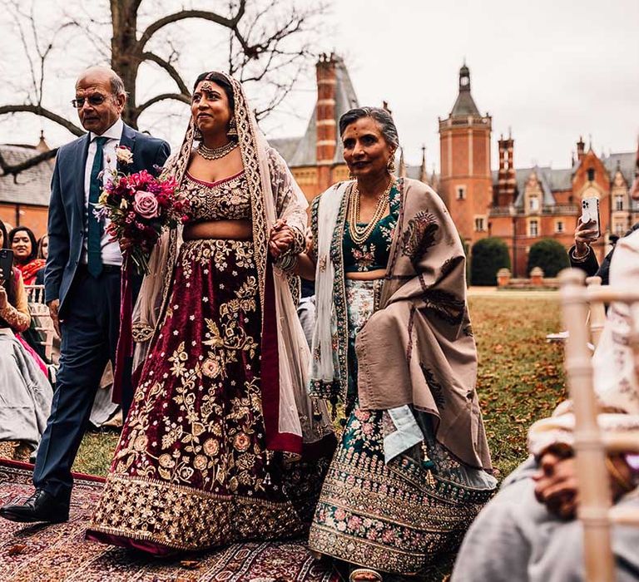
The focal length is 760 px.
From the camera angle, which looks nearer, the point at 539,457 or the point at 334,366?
the point at 539,457

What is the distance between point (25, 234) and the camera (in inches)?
330

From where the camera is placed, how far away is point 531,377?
10.7 meters

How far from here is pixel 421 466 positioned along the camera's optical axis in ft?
11.7

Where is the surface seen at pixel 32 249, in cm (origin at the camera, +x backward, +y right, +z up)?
(-862, -323, 46)

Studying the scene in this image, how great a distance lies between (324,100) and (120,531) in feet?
198

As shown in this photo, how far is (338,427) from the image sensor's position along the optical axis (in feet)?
21.5

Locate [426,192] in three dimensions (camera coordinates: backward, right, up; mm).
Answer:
(-3840, 538, 496)

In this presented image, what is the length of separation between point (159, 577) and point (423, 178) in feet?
256

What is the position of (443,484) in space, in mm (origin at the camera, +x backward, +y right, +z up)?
(-3621, 586, -917)

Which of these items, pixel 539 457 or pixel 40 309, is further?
pixel 40 309

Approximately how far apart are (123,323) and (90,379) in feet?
1.31

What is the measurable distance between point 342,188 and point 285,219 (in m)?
0.36

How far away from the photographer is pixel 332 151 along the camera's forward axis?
6278 centimetres

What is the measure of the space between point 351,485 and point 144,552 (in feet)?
3.49

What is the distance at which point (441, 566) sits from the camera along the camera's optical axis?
3602mm

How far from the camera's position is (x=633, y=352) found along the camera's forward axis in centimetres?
196

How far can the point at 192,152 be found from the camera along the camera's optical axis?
171 inches

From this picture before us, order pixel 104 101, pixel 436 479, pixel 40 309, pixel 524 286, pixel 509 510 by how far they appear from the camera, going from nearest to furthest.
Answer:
pixel 509 510
pixel 436 479
pixel 104 101
pixel 40 309
pixel 524 286

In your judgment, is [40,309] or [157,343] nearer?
[157,343]

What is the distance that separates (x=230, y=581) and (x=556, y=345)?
1247 cm

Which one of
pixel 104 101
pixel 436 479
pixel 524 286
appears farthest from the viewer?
pixel 524 286

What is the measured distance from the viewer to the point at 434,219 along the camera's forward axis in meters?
3.78
